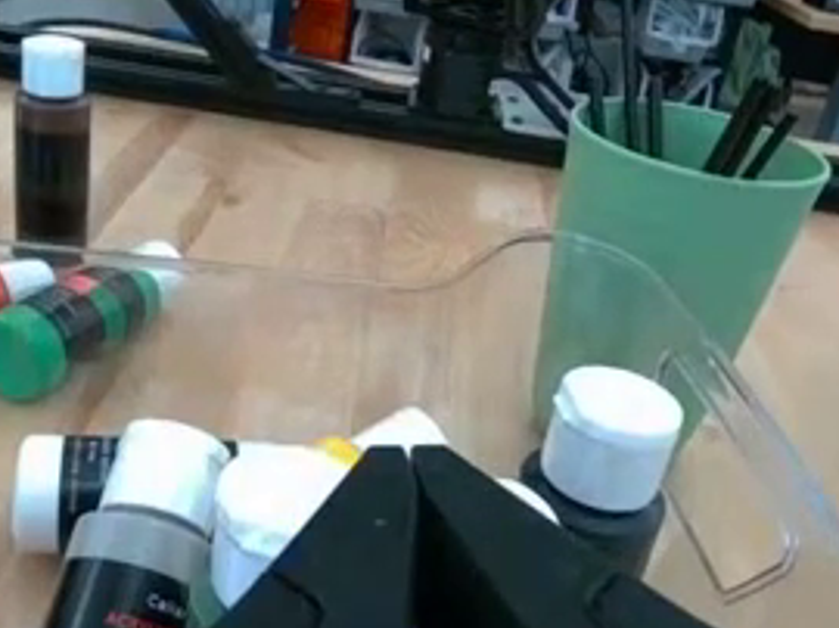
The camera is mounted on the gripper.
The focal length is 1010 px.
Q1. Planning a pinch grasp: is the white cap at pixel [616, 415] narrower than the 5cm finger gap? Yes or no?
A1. yes

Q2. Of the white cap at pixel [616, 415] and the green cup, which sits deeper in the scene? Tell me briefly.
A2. The green cup, by depth.

